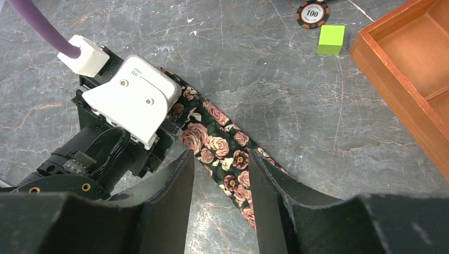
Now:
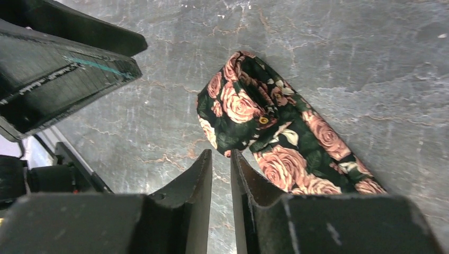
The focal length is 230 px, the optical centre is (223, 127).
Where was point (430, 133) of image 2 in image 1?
[267, 107]
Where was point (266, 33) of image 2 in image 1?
[183, 64]
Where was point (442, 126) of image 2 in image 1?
[271, 103]
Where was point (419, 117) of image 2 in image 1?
[262, 100]
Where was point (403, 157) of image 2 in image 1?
[259, 121]
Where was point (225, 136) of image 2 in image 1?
hidden
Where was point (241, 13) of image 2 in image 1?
[167, 52]
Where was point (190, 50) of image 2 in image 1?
hidden
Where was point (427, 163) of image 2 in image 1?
[268, 121]
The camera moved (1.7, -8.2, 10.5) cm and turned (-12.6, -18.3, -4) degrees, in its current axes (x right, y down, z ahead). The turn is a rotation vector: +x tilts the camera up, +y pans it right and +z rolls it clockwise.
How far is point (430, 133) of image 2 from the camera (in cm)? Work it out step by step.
Same point in image 1: (267, 107)
Lens distortion: small
Without the rotation = (267, 107) rotated by (12.6, 18.3, 4) degrees = (359, 54)
Disparity in y = 54 - 133 = -79 px
Pixels from centre = 54 - 127 = -73 px
Depth = (focal length × move down - pixels from centre × move ahead) / disparity = (230 × (-8.2) - (-73) × 10.5) / (-79) = (-1886 - (-766.5)) / (-79) = -1119.5 / (-79) = 14.2 cm
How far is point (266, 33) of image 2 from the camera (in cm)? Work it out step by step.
Same point in image 1: (183, 64)
Lens distortion: small
Without the rotation = (183, 64) rotated by (12.6, 18.3, 4) degrees = (264, 5)
Disparity in y = 5 - 33 = -28 px
Pixels from centre = 5 - 127 = -122 px
Depth = (focal length × move down - pixels from centre × move ahead) / disparity = (230 × (-8.2) - (-122) × 10.5) / (-28) = (-1886 - (-1281)) / (-28) = -605 / (-28) = 21.6 cm
